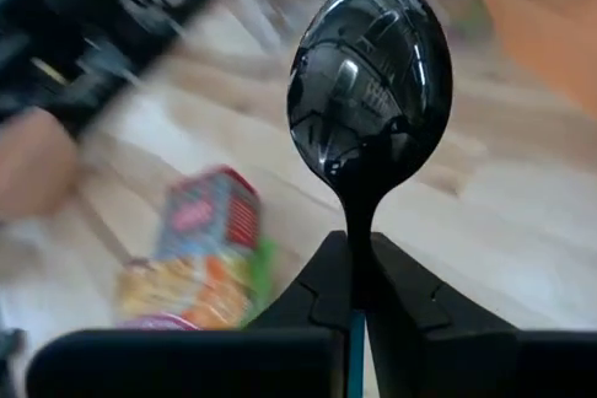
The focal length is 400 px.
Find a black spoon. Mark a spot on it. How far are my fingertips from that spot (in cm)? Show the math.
Where the fingertips would meet: pixel (358, 249), depth ≈ 10.9 cm
Black spoon: pixel (370, 96), depth ≈ 9.5 cm
Forward = object depth − fingertip depth = 9.5 − 10.9 = -1.4 cm
Right of the fingertips ≈ 0.2 cm
Down from the fingertips ≈ -3.9 cm
Total distance = √(forward² + right² + down²) = √((-1.4)² + 0.2² + (-3.9)²) = 4.1 cm
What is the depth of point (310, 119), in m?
0.101
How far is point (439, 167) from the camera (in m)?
0.277
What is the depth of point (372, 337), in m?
0.088
